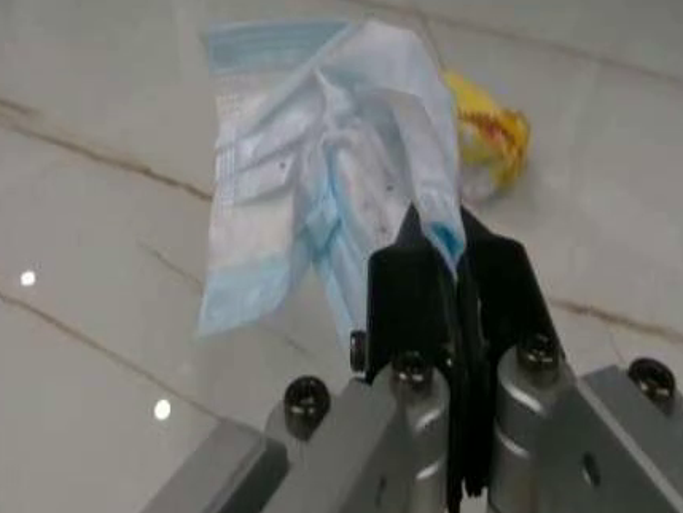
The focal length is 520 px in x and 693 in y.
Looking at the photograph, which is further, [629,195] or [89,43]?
[89,43]

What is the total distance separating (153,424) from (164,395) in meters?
0.010

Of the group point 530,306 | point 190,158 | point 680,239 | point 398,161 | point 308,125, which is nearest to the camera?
point 530,306

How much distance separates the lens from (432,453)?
90 millimetres

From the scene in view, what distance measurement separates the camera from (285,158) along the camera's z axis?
185 mm

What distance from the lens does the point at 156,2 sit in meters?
0.496

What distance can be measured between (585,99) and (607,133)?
4.0 centimetres

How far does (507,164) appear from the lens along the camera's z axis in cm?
28.9

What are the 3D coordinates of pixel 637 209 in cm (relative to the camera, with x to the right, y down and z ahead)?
(17.6, -2.1, 29.2)

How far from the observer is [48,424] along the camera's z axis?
0.213 metres

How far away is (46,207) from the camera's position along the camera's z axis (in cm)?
30.0

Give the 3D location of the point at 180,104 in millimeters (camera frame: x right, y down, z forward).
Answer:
(-113, -82, 373)

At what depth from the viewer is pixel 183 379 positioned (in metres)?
0.225

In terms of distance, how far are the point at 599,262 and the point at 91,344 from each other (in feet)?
0.820

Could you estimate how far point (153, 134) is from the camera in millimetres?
348

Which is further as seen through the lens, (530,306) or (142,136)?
(142,136)

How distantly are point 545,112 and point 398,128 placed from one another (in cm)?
25.8

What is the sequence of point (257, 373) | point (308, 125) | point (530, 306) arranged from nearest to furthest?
point (530, 306), point (308, 125), point (257, 373)

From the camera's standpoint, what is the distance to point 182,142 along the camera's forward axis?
340 millimetres

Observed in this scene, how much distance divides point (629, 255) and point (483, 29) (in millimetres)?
251

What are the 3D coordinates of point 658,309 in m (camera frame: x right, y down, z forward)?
(0.156, 0.020, 0.242)

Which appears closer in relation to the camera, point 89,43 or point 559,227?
point 559,227

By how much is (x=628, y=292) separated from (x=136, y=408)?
0.232 metres
